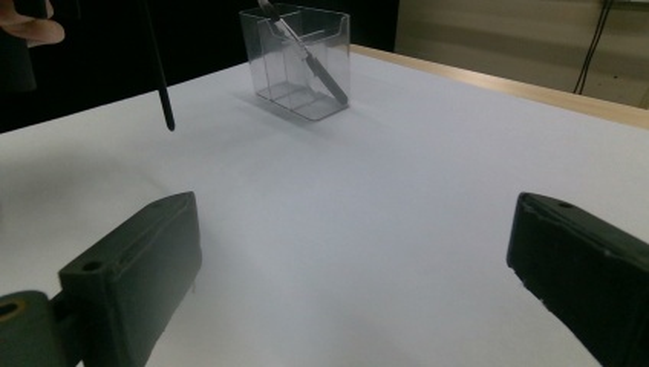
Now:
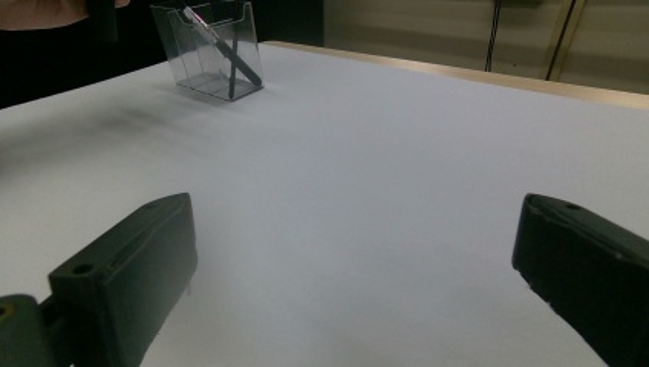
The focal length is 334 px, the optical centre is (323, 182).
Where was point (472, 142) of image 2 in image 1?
[622, 215]
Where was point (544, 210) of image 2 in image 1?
on the gripper
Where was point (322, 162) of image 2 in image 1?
[426, 220]
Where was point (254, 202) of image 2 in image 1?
[349, 267]
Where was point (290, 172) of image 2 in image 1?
[388, 228]
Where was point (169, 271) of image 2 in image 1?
on the gripper
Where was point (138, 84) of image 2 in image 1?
[216, 90]
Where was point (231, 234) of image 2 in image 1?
[325, 312]
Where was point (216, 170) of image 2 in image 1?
[302, 214]
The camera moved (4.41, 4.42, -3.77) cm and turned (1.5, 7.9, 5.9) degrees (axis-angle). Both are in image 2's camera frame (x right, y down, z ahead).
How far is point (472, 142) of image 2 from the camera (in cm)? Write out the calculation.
In image 1: (622, 215)
Lens distortion: small
Corrected for the turn = (622, 215) rotated by (-1.5, -7.9, -5.9) degrees = (550, 194)
Parallax in x = 550 − 472 = 78 px
Pixels from centre = 550 − 323 = 227 px
Depth = (focal length × move right − pixels from centre × move ahead) ÷ parallax = (334 × 4.41 − 227 × (-3.77)) ÷ 78 = (1472.94 − (-855.79)) ÷ 78 = 2328.73 ÷ 78 = 29.9 cm
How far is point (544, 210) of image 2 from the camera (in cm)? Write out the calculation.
In image 1: it moves with the camera, so can't triangulate
Depth by eye ≈ 7.8 cm
